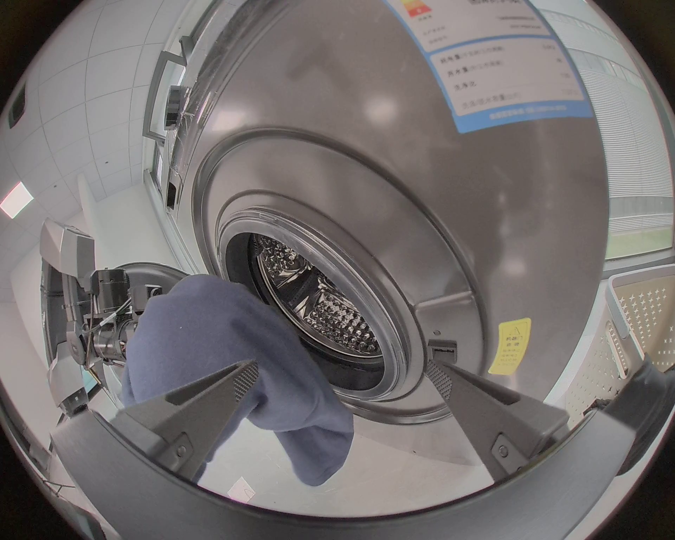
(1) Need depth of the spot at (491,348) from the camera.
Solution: 8.9 centimetres.
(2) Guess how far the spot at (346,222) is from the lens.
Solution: 11.2 centimetres.
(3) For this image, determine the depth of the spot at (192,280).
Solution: 15.8 centimetres.
